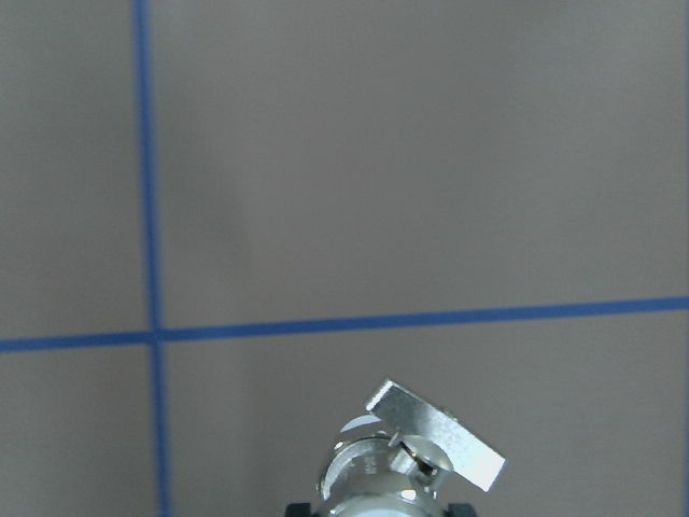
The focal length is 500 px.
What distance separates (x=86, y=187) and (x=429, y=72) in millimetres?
263

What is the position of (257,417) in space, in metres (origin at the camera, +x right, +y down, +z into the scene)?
(-0.066, 0.118, 0.378)

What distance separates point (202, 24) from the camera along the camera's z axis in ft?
1.17

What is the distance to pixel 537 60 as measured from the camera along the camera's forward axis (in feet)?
1.17

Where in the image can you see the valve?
(415, 463)

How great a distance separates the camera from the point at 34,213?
0.37m

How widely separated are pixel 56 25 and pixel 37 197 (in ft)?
0.41

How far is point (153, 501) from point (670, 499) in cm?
39.7

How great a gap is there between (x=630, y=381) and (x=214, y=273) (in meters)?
0.32

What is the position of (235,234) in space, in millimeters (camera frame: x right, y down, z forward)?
(-81, -20, 368)

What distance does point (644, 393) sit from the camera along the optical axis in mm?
374

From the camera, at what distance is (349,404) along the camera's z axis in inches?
14.84

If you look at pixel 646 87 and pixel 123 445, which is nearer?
pixel 646 87

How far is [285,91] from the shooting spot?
14.19 inches

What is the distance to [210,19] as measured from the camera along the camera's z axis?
357 millimetres

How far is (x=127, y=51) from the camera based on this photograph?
0.36 m
